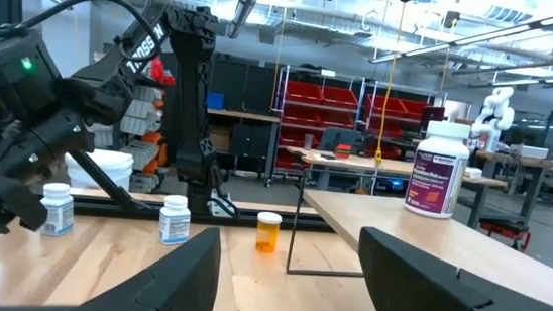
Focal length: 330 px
[INFO] the white bottle near column 441, row 151 long side: 13cm.
[INFO] the white cap near column 443, row 129 camera range: 43cm.
